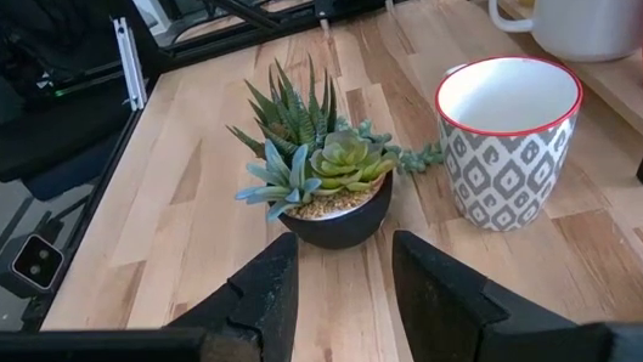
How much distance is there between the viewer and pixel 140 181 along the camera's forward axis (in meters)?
0.47

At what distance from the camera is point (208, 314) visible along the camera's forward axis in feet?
0.20

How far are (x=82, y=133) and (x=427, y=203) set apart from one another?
1.15 metres

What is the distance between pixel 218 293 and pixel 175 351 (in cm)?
3.5

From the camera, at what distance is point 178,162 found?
1.590 ft

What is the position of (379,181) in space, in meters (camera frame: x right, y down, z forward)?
(0.042, 0.000, 0.284)

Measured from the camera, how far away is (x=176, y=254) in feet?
1.22

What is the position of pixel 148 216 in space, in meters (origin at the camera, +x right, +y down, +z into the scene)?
(-0.188, 0.039, 0.424)

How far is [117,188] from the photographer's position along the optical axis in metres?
0.48

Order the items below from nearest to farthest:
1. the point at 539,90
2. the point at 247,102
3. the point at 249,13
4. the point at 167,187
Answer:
the point at 539,90 → the point at 167,187 → the point at 247,102 → the point at 249,13

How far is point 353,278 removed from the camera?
1.008ft

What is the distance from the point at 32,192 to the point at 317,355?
4.078 ft

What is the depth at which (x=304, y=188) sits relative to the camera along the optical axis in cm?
27.3

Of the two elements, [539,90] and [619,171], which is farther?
[619,171]

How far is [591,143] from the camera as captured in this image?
0.34 metres

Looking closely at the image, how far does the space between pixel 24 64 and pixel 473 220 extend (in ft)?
2.68

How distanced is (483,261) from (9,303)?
1991 millimetres

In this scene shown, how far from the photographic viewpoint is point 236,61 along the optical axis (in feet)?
2.14

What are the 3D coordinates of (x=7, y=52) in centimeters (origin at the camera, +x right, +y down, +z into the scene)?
(-57.8, -23.6, 70.2)

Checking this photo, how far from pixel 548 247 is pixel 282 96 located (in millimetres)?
227

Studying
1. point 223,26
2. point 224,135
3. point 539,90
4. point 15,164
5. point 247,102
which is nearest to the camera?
point 539,90

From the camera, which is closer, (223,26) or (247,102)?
(247,102)
